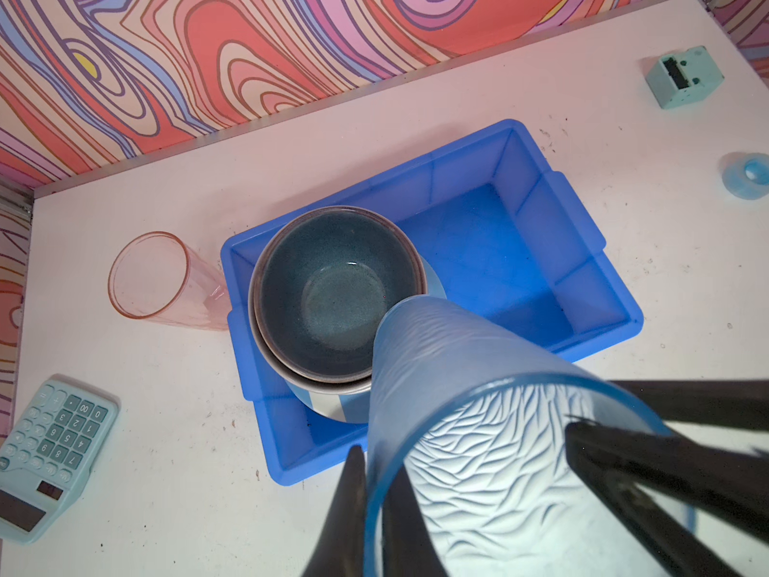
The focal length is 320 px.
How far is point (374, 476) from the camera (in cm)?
7.7
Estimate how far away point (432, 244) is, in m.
0.43
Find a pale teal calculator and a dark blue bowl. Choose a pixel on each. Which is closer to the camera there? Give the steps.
Pale teal calculator: pixel (31, 482), depth ≈ 38.2 cm
Dark blue bowl: pixel (339, 265), depth ≈ 33.2 cm
Compare the depths: 33.2 < 38.2
Answer: dark blue bowl
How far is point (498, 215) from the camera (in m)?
0.43
